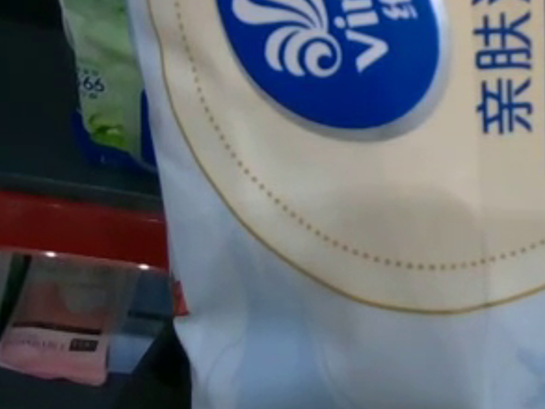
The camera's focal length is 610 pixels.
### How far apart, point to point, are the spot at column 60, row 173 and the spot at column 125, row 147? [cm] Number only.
4.7

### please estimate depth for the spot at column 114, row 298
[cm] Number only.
74.0

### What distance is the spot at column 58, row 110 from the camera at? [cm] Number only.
39.7

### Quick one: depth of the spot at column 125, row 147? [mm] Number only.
341

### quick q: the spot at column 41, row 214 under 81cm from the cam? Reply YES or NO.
YES

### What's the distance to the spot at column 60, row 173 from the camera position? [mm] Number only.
363

